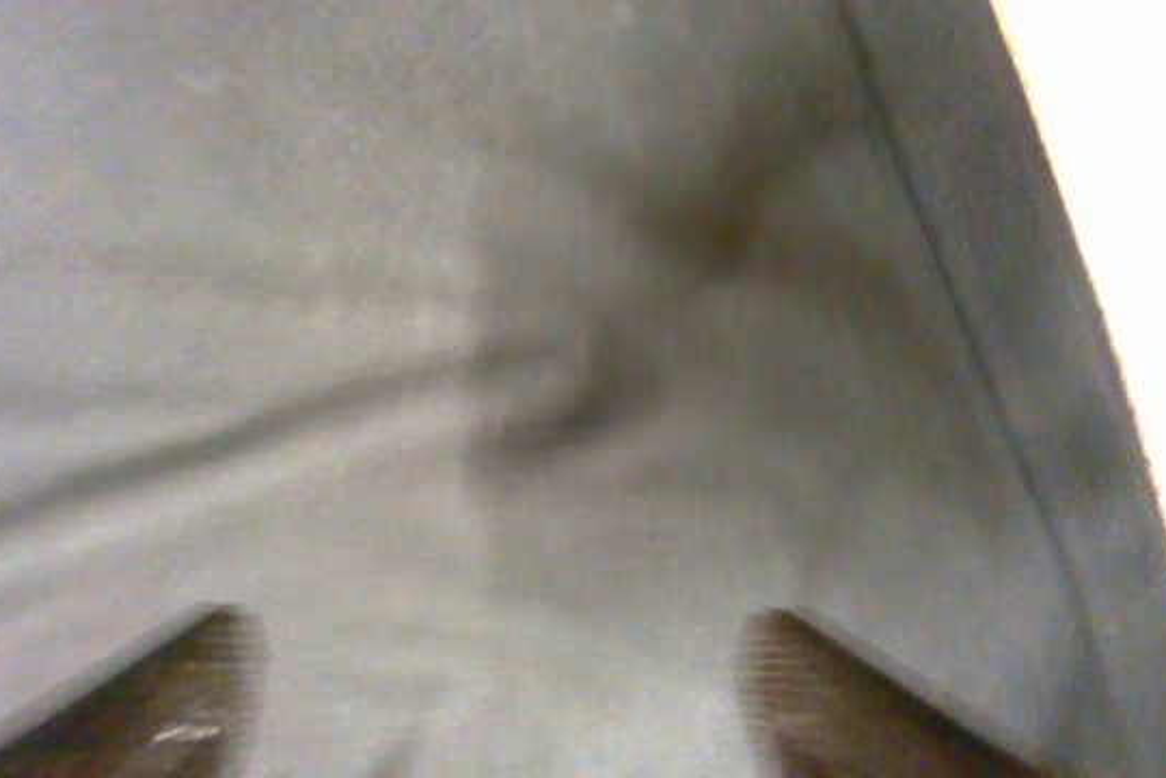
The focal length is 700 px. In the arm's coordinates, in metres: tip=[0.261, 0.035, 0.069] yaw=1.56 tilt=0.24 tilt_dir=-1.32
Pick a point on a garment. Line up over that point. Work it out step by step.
Garment: at (253, 247)
Spot straight below the gripper: (580, 377)
Gap right in the picture ≈ -0.082 m
Gap up in the picture ≈ 0.024 m
Picture right, in the arm's axes = (cos(yaw), sin(yaw)) = (cos(1.56), sin(1.56)) = (0.011, 1.000)
Picture up, in the arm's axes = (-sin(yaw), cos(yaw)) = (-1.000, 0.011)
Move = gap right × picture right + gap up × picture up = -0.082 × (0.011, 1.000) + 0.024 × (-1.000, 0.011) = (-0.025, -0.082) m
New position = tip + move = (0.261, 0.035) + (-0.025, -0.082) = (0.236, -0.047) m
Length of the move = √((-0.025)² + (-0.082)²) = 0.086 m
Lined up already (within 0.02 m)? 0.086 ≥ 0.02, so no
